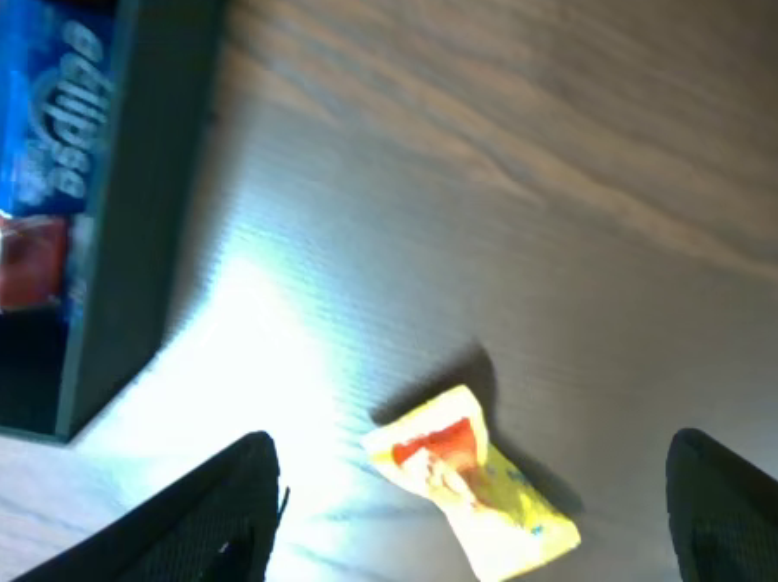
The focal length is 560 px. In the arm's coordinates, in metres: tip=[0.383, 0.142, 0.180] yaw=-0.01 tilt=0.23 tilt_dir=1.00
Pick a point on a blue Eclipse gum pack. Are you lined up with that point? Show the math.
Blue Eclipse gum pack: pixel (52, 37)
Spot straight below the gripper: (418, 251)
Offset right in the image ~ -0.124 m
Offset up in the image ~ 0.088 m
Image right, in the arm's axes = (cos(yaw), sin(yaw)) = (cos(-0.01), sin(-0.01)) = (1.000, -0.010)
Image up, in the arm's axes = (-sin(yaw), cos(yaw)) = (0.010, 1.000)
Move = offset right * image right + offset up * image up = -0.124 * (1.000, -0.010) + 0.088 * (0.010, 1.000) = (-0.123, 0.089) m
Goal = tip + move = (0.383, 0.142) + (-0.123, 0.089) = (0.260, 0.231) m
Distance to move = sqrt((-0.123)**2 + 0.089**2) = 0.152 m
Lined up (within 0.02 m)? 0.152 >= 0.02, so no
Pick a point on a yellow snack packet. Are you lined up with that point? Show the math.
Yellow snack packet: pixel (429, 451)
Spot straight below the gripper: (418, 251)
Offset right in the image ~ 0.003 m
Offset up in the image ~ -0.099 m
Image right, in the arm's axes = (cos(yaw), sin(yaw)) = (cos(-0.01), sin(-0.01)) = (1.000, -0.010)
Image up, in the arm's axes = (-sin(yaw), cos(yaw)) = (0.010, 1.000)
Move = offset right * image right + offset up * image up = 0.003 * (1.000, -0.010) + (-0.099) * (0.010, 1.000) = (0.002, -0.099) m
Goal = tip + move = (0.383, 0.142) + (0.002, -0.099) = (0.385, 0.043) m
Distance to move = sqrt(0.002**2 + (-0.099)**2) = 0.099 m
Lined up (within 0.02 m)? 0.099 >= 0.02, so no
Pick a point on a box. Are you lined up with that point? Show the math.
Box: pixel (23, 373)
Spot straight below the gripper: (418, 251)
Offset right in the image ~ -0.163 m
Offset up in the image ~ -0.039 m
Image right, in the arm's axes = (cos(yaw), sin(yaw)) = (cos(-0.01), sin(-0.01)) = (1.000, -0.010)
Image up, in the arm's axes = (-sin(yaw), cos(yaw)) = (0.010, 1.000)
Move = offset right * image right + offset up * image up = -0.163 * (1.000, -0.010) + (-0.039) * (0.010, 1.000) = (-0.163, -0.037) m
Goal = tip + move = (0.383, 0.142) + (-0.163, -0.037) = (0.220, 0.105) m
Distance to move = sqrt((-0.163)**2 + (-0.037)**2) = 0.167 m
Lined up (within 0.02 m)? 0.167 >= 0.02, so no
